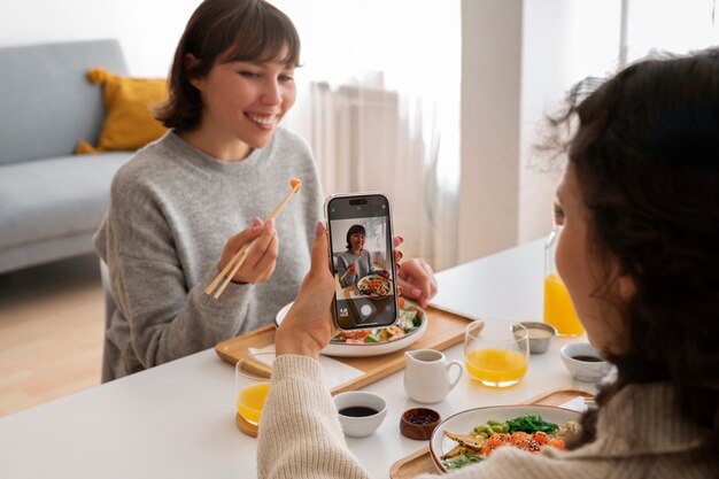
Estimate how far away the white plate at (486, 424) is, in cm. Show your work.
Opposite edges: (430, 453), (580, 413)
Actual size ~ 21.4 cm
Size in pixels = sqrt((580 - 430)**2 + (453 - 413)**2) = 155 px
Focal length ~ 860 px
Distance = focal length * actual size / size in pixels = 860 * 21.4 / 155 = 118.7 cm
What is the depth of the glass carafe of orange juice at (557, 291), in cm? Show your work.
Opposite edges: (553, 230), (578, 336)
Actual size ~ 20.2 cm
Size in pixels = sqrt((578 - 553)**2 + (336 - 230)**2) = 109 px
Distance = focal length * actual size / size in pixels = 860 * 20.2 / 109 = 159.4 cm
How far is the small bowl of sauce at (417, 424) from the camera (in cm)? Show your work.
Opposite edges: (399, 422), (440, 422)
Actual size ~ 5.8 cm
Size in pixels = 440 - 399 = 41 px
Distance = focal length * actual size / size in pixels = 860 * 5.8 / 41 = 121.7 cm
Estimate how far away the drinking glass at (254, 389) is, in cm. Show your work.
Opposite edges: (268, 354), (256, 426)
Actual size ~ 10.6 cm
Size in pixels = sqrt((268 - 256)**2 + (426 - 354)**2) = 73 px
Distance = focal length * actual size / size in pixels = 860 * 10.6 / 73 = 124.9 cm
